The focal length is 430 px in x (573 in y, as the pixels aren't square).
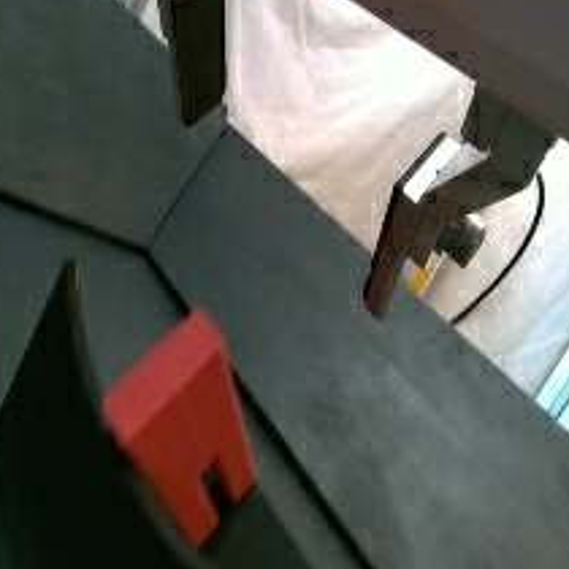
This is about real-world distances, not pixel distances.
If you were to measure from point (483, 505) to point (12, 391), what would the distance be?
330 millimetres

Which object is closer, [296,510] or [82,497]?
[82,497]

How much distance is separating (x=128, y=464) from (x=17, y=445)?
63mm

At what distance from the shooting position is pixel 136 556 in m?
0.12

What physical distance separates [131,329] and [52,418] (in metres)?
0.19

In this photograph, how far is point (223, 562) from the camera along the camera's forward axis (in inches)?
7.98

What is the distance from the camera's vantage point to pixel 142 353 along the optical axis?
319mm

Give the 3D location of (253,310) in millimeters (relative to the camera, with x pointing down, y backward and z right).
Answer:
(19, -426, -32)

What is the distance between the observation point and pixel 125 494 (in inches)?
5.12

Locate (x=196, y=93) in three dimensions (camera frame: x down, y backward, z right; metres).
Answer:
(-0.052, -0.151, -0.032)

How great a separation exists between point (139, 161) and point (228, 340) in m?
0.19

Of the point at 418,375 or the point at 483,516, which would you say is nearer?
the point at 483,516

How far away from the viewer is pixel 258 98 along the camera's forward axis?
0.69 m

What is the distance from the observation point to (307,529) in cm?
30.5

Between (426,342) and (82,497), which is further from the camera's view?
(426,342)

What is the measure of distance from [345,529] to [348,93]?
0.46 metres

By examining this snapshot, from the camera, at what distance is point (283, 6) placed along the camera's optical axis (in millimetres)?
706

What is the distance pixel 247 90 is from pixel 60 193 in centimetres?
40.1

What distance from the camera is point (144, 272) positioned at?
1.453ft

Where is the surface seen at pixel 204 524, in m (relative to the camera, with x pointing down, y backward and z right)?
(0.085, -0.199, -0.038)

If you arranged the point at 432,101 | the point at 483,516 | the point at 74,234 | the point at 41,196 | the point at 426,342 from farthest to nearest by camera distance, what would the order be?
the point at 432,101
the point at 426,342
the point at 74,234
the point at 41,196
the point at 483,516

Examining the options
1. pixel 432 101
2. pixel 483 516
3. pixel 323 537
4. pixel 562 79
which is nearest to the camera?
pixel 562 79

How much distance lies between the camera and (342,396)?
0.38 m
